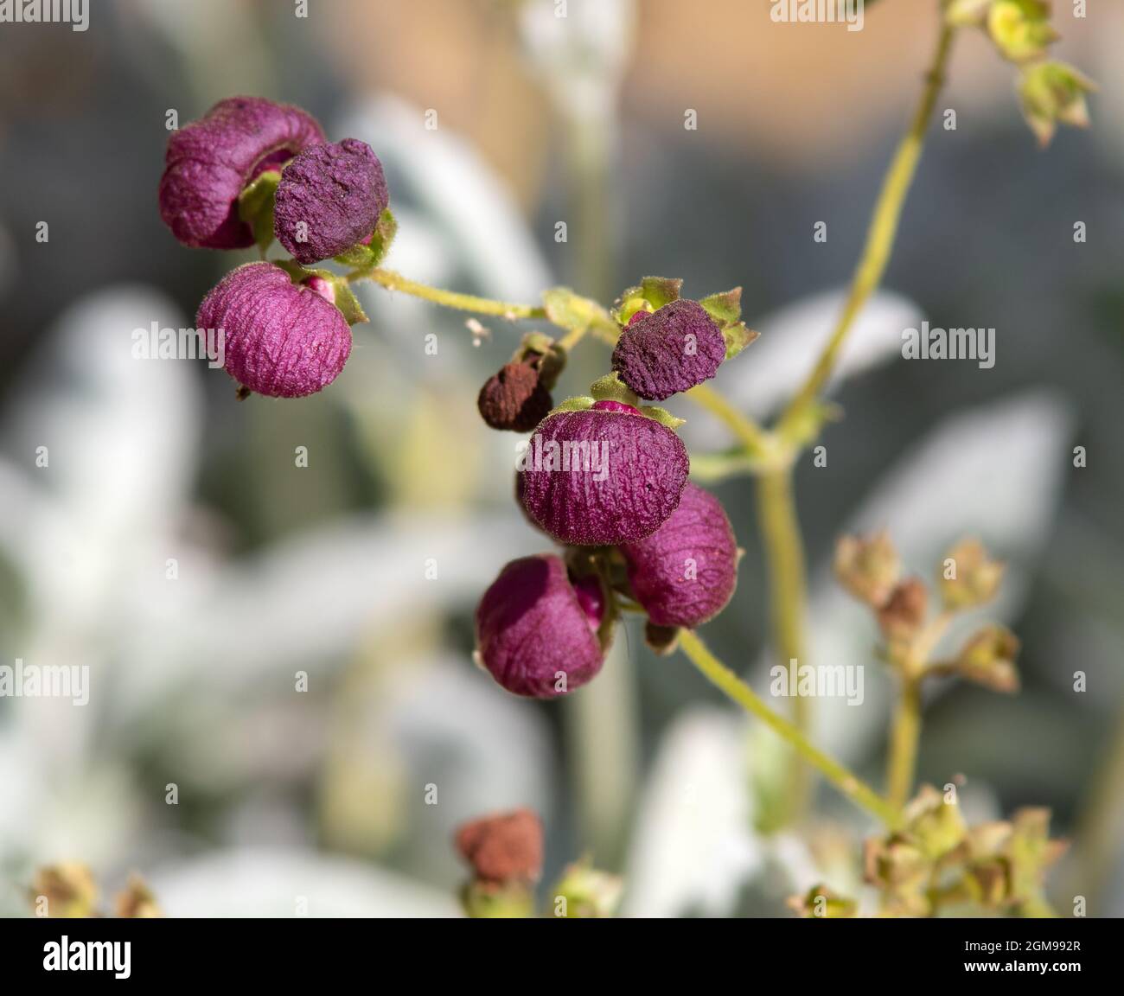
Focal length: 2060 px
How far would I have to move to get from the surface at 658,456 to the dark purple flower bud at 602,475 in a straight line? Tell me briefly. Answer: Just about 0.4 centimeters.
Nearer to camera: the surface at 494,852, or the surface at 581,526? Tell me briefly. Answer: Closer: the surface at 581,526
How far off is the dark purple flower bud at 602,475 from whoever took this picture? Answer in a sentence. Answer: It's 12.7 centimeters away.
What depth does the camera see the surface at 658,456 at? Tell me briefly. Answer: 12.8 centimeters, roughly.
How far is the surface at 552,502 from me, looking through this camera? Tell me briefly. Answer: Around 12.8 centimeters.
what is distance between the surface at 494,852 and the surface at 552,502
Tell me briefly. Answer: approx 4.9 centimeters
